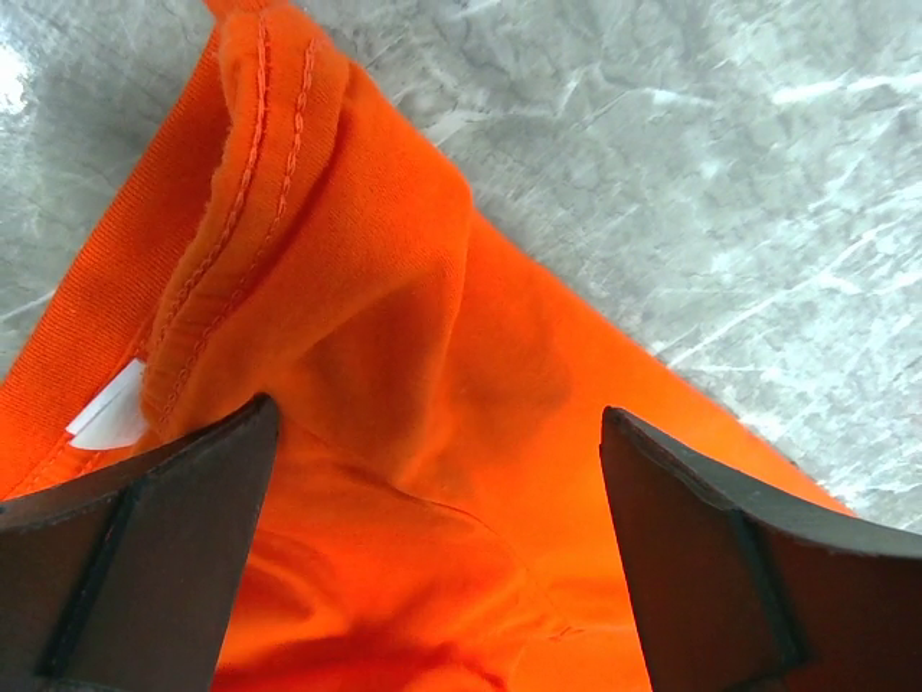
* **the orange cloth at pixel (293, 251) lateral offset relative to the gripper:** Left: 2.6 cm
